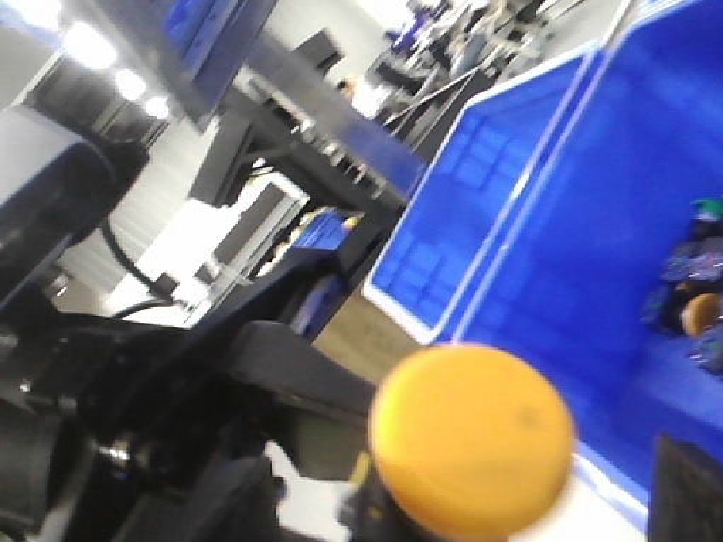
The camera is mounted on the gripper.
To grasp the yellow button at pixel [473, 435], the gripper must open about 37 mm.
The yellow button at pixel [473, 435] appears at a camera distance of 124 mm.
